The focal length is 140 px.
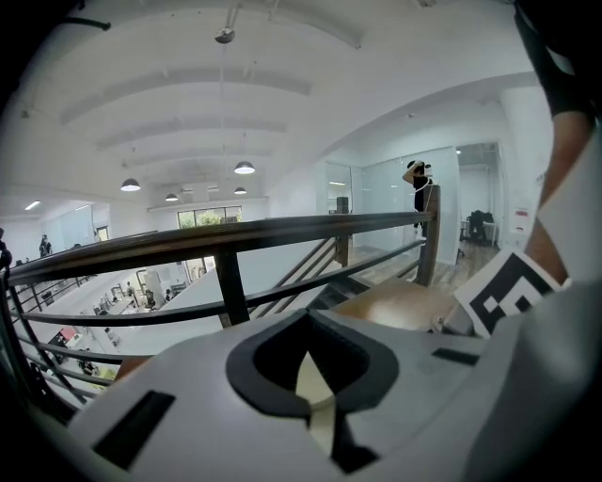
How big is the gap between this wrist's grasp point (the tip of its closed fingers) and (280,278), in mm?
1995

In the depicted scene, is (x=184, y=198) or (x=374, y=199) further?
(x=184, y=198)

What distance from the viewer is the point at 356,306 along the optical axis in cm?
42.3

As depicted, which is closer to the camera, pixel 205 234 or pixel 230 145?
pixel 205 234

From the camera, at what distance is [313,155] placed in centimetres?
266.2

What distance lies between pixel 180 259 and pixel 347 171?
4.25 metres

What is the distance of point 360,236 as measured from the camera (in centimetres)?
403.0

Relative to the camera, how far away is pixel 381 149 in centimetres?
292.0

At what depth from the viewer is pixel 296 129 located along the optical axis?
3.07 m

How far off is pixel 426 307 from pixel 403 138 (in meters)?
3.59

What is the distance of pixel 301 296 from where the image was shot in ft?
7.06

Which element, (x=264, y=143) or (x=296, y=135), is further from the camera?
(x=264, y=143)

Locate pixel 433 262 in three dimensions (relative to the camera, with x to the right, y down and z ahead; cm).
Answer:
(119.8, 20.9, 101.6)

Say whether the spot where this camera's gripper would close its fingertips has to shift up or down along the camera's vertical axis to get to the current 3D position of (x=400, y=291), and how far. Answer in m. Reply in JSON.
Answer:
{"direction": "down", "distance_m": 0.146}

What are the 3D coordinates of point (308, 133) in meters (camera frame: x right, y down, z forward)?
(0.150, -2.310, 2.656)

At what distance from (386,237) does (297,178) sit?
2.88 metres

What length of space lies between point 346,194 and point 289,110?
263.5 centimetres

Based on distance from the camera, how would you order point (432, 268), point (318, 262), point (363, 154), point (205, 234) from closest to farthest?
point (205, 234), point (432, 268), point (318, 262), point (363, 154)

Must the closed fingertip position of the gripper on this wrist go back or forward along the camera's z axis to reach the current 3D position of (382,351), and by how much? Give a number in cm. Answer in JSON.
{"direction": "back", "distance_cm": 6.1}

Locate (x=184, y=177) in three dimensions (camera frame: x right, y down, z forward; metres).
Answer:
(-4.436, -2.349, 4.208)

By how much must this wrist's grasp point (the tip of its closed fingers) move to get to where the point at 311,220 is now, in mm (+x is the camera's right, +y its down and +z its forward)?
(22, -110, 316)

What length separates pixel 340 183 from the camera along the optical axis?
3.69m

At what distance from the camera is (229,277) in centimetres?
34.8

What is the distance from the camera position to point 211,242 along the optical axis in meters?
0.30

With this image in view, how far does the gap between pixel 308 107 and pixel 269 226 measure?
3571mm

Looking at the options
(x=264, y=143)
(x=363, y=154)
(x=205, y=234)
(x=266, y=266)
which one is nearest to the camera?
(x=205, y=234)

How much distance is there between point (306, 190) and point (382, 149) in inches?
87.28
